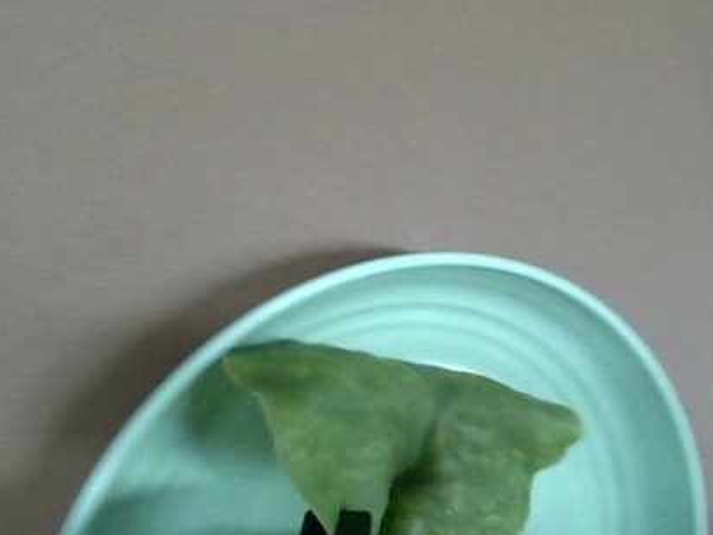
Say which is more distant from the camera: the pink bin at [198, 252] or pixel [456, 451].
pink bin not found
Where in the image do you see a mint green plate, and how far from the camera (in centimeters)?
[617, 411], 21 cm
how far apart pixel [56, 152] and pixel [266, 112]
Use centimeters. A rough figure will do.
5 cm
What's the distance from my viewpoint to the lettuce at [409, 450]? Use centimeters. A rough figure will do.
16 cm
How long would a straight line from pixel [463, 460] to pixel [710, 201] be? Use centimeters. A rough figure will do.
15 cm
